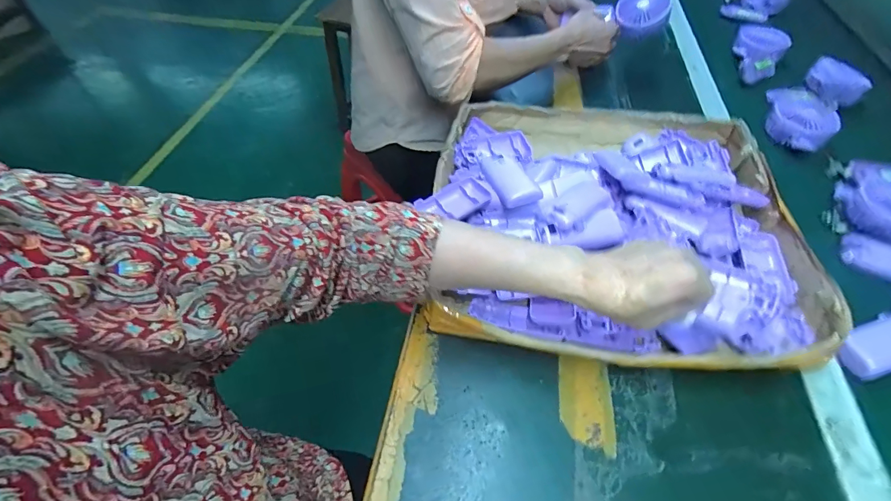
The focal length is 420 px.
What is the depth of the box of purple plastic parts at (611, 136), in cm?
50.8
